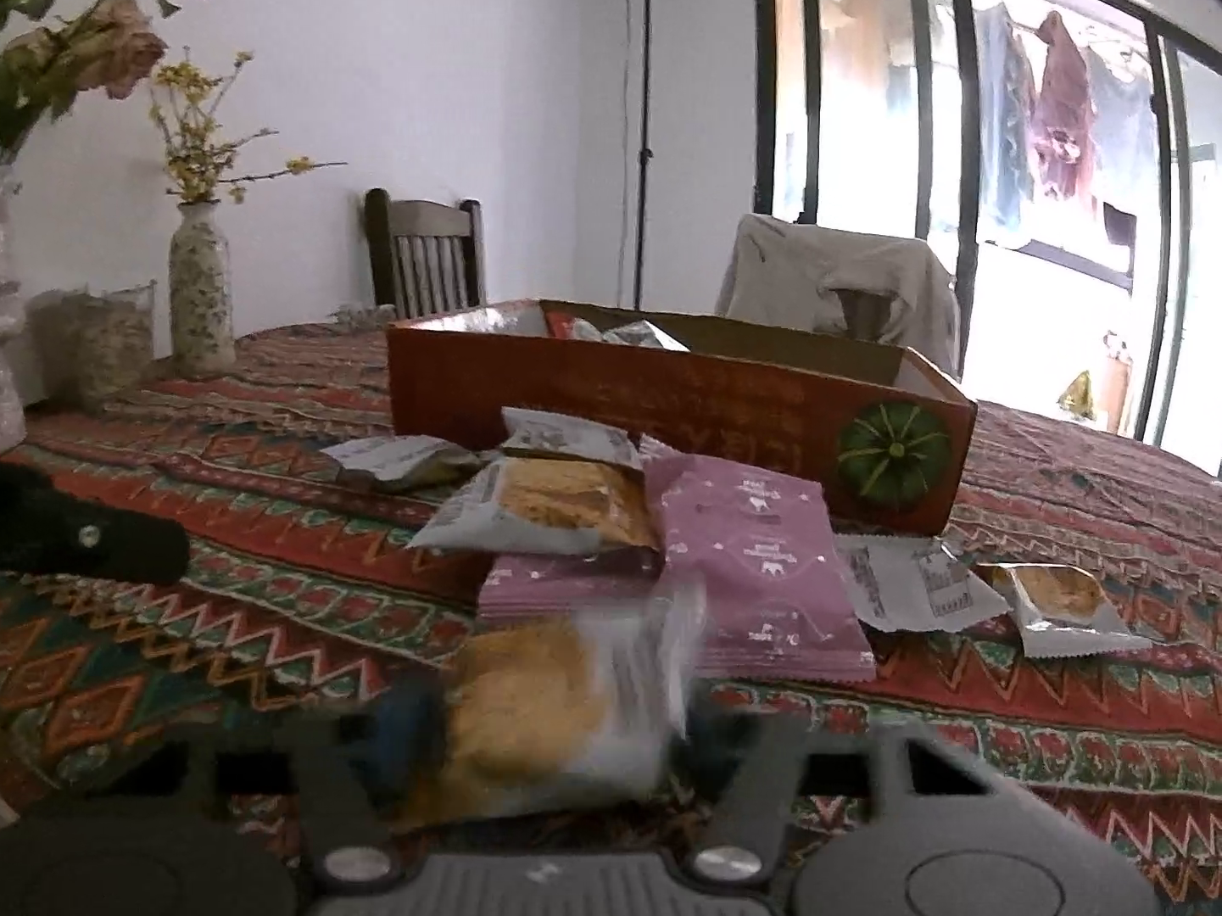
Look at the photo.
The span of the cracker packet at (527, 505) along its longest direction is 7.2 centimetres.
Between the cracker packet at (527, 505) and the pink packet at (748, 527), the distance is 7.4 centimetres.
